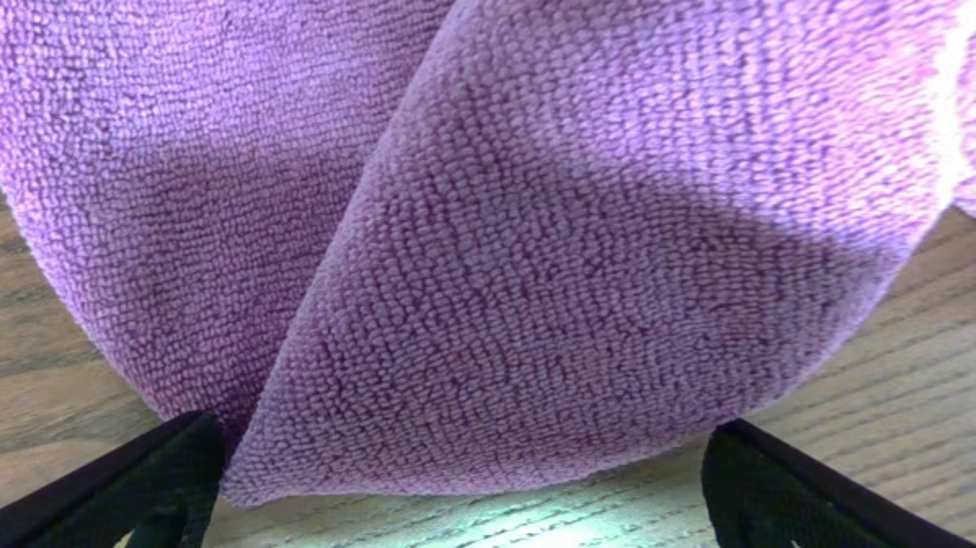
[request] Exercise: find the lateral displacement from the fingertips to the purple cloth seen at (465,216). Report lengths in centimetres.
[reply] Right: 0.2 cm
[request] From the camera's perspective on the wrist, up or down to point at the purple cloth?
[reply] Up
